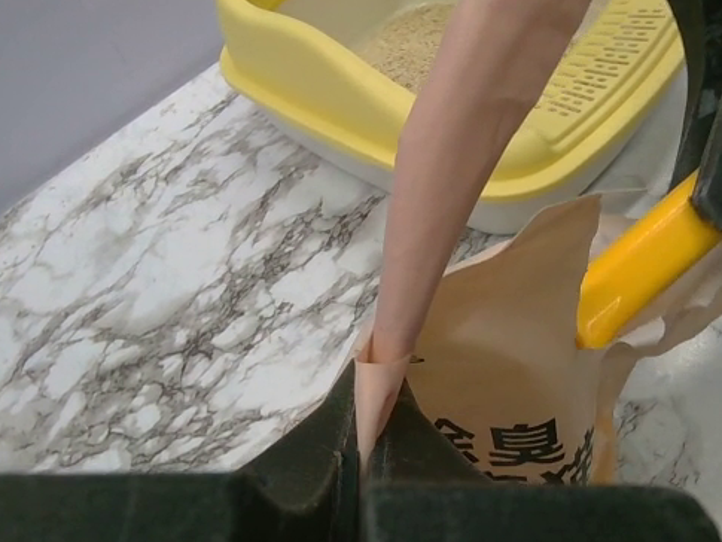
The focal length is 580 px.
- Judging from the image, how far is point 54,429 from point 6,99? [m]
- Point 54,429 and point 6,99 sit about 0.348 m from each other.
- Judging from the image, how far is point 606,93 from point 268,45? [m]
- Point 606,93 and point 268,45 sit about 0.243 m from each other.
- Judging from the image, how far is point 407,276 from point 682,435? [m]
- Point 407,276 and point 682,435 sit about 0.310 m from each other.
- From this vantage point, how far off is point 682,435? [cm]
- The distance between the lens and point 682,435 is 32.4 cm.
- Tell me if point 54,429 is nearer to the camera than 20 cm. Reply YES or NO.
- NO
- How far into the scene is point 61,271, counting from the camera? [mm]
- From the viewpoint of this photo, point 61,271 is 566 mm away.
